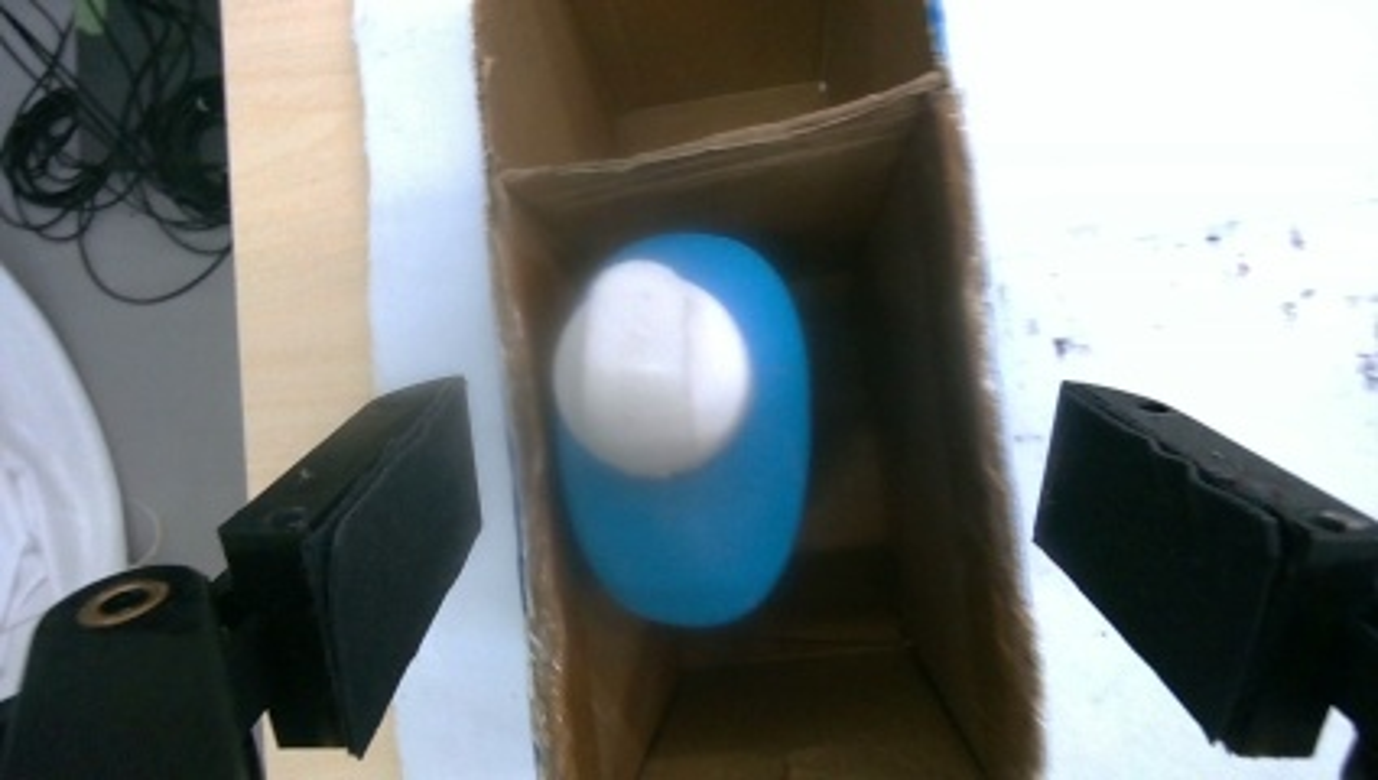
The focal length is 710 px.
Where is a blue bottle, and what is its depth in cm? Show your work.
Position in the image: (716, 521)
Edge pixels: (680, 235), (680, 625)
Apparent size = 625 − 235 = 390 px
Actual size ≈ 8.0 cm
Distance = focal length × actual size ÷ apparent size = 710 × 8.0 ÷ 390 = 14.6 cm
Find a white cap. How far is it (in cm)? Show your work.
Position in the image: (651, 368)
Edge pixels: (572, 321), (731, 427)
Apparent size = √((731 − 572)² + (427 − 321)²) = 191 px
Actual size ≈ 3.0 cm
Distance = focal length × actual size ÷ apparent size = 710 × 3.0 ÷ 191 = 11.2 cm
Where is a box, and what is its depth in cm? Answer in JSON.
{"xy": [957, 404], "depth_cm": 15.1}
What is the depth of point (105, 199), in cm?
115.1
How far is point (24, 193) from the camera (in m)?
1.170
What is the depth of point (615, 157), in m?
0.314
